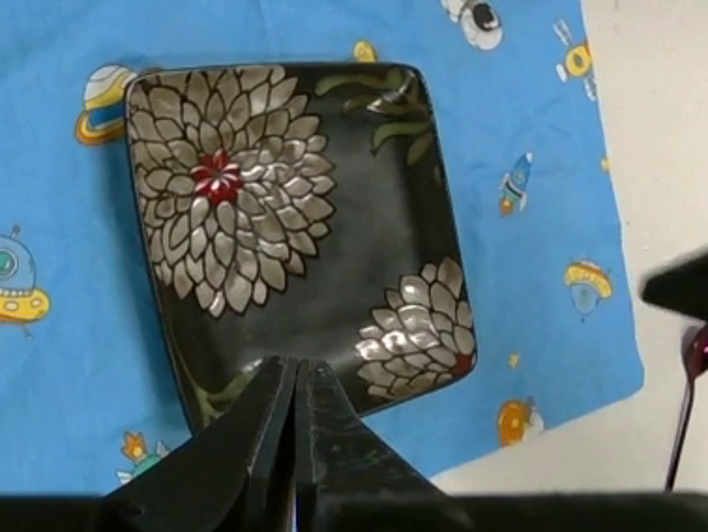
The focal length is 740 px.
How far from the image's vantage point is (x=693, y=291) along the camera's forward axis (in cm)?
38.0

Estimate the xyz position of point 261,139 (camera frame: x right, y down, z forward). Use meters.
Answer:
(-0.050, -0.068, 0.397)

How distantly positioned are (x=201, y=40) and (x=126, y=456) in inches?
8.56

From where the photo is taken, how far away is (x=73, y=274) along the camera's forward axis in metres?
0.341

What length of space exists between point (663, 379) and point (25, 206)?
0.494m

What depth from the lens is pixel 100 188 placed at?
35.1 centimetres

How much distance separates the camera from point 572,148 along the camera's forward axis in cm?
55.1

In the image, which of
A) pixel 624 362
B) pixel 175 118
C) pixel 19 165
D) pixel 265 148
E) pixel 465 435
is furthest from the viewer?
pixel 624 362

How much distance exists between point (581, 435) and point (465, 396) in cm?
11.9

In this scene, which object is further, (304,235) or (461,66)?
(461,66)

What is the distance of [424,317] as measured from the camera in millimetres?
444

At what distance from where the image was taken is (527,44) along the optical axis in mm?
532

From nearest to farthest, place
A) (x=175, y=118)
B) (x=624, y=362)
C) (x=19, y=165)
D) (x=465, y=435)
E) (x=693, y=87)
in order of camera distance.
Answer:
(x=19, y=165) < (x=175, y=118) < (x=465, y=435) < (x=624, y=362) < (x=693, y=87)

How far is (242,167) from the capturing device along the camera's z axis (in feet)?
1.280

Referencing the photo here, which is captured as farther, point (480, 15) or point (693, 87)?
point (693, 87)

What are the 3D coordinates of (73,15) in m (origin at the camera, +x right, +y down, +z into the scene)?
(-0.136, -0.121, 0.352)

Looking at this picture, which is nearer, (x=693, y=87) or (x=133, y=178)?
(x=133, y=178)

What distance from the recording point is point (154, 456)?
355mm

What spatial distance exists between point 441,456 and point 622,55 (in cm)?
35.5

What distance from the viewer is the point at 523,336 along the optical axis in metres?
0.506

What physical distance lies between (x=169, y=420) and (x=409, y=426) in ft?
0.505

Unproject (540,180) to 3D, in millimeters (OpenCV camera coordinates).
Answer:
(132, -60, 528)

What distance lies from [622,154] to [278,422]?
21.26 inches
